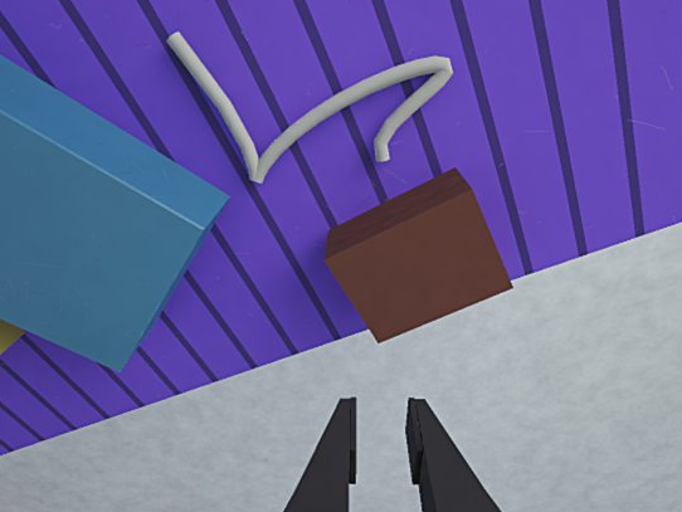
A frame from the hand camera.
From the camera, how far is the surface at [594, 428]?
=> It's roughly 143.2cm from the lens.
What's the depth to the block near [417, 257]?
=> It's roughly 19.5cm from the lens.
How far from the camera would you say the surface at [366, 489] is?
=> About 163.1cm.
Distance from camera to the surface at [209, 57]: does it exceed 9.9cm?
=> Yes
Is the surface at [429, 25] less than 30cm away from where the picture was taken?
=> Yes
